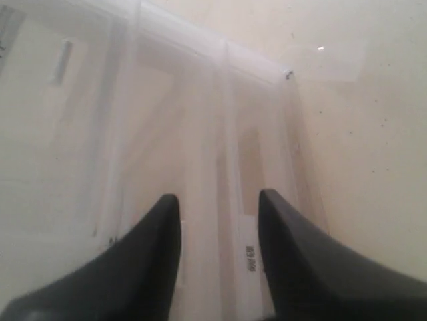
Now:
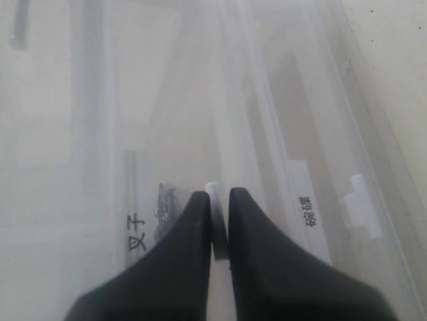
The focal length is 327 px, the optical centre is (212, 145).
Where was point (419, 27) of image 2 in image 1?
[350, 132]
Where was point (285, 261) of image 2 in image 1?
on the gripper
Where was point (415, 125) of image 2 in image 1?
[338, 203]
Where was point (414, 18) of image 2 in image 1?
[346, 124]
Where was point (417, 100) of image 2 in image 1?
[342, 184]
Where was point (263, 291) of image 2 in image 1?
on the gripper
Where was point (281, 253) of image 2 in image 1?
on the gripper
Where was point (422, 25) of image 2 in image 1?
[351, 131]
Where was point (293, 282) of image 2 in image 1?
on the gripper
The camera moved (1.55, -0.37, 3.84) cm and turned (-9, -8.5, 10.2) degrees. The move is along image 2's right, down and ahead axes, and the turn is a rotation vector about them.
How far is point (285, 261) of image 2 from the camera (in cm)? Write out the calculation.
Same point in image 1: it moves with the camera, so can't triangulate
Estimated depth: about 7.2 cm
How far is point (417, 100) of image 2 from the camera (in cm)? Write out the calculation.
Same point in image 1: (342, 184)
Lens distortion: small
With the camera's turn undone = (342, 184) rotated by (9, 8.5, -10.2) degrees = (403, 104)
Shift in x = 403 - 417 = -14 px
Pixels from centre = 403 - 212 = 191 px
Depth = (focal length * move right - pixels from centre * move ahead) / shift = (327 * 1.55 - 191 * 3.84) / (-14) = (506.85 - 733.44) / (-14) = -226.59 / (-14) = 16.2 cm
